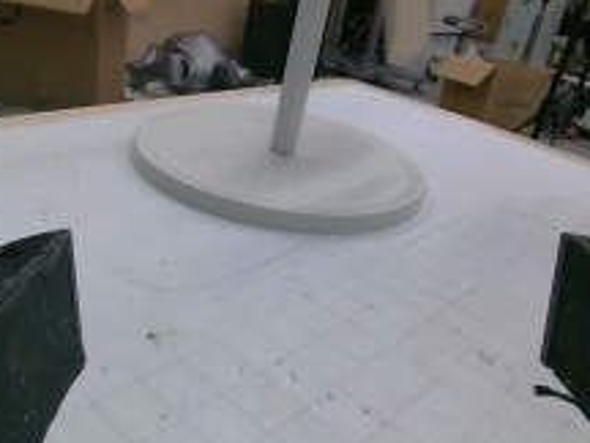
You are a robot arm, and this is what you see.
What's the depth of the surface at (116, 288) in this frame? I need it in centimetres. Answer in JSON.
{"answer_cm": 26.4}

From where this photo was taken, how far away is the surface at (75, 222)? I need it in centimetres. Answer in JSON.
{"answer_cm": 31.0}

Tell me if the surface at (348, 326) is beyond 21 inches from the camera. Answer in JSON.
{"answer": false}

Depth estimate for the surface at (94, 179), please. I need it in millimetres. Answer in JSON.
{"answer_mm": 362}

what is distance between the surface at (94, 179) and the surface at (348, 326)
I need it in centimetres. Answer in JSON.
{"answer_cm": 18.9}

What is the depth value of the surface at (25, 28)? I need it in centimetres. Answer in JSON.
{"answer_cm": 216.4}

